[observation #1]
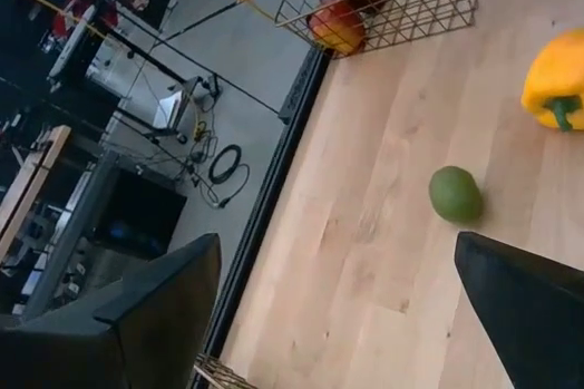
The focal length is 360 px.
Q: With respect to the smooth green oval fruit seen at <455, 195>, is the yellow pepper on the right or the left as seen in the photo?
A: Right
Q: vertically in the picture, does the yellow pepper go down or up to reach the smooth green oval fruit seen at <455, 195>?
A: Down
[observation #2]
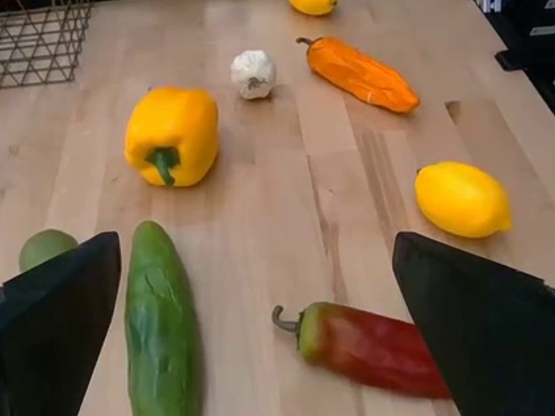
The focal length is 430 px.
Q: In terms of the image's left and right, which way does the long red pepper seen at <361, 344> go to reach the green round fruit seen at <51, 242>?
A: Left
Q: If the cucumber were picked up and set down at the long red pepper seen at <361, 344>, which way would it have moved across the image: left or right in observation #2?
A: Right
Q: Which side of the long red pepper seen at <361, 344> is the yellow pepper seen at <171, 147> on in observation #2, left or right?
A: Left
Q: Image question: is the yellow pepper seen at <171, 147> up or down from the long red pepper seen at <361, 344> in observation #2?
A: Up
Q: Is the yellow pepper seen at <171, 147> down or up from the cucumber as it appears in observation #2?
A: Up
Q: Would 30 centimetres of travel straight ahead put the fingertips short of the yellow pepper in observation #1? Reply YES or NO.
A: NO
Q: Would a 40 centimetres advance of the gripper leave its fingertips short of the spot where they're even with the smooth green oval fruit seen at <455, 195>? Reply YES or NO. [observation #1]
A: NO
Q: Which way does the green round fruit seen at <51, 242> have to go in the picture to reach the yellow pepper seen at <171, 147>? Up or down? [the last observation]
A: Up
